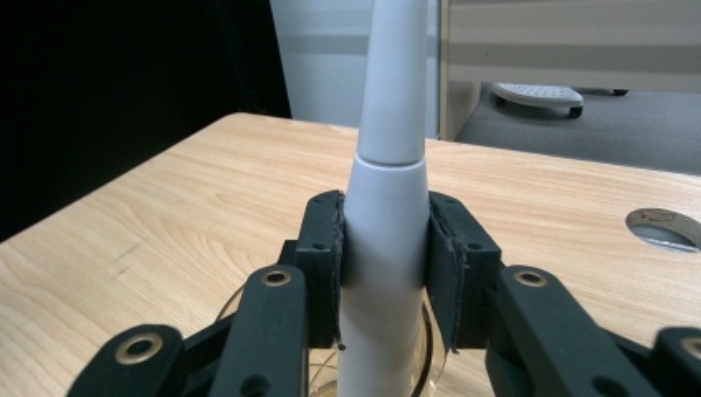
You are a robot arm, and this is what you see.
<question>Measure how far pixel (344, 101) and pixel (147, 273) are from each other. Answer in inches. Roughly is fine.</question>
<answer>Around 53 inches</answer>
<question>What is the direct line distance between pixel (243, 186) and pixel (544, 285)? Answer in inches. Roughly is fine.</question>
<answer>Around 14 inches</answer>
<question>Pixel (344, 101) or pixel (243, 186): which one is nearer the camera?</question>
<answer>Pixel (243, 186)</answer>
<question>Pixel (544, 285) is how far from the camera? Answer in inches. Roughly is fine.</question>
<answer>Around 3 inches</answer>
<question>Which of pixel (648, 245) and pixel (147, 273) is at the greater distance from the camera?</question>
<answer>Pixel (147, 273)</answer>
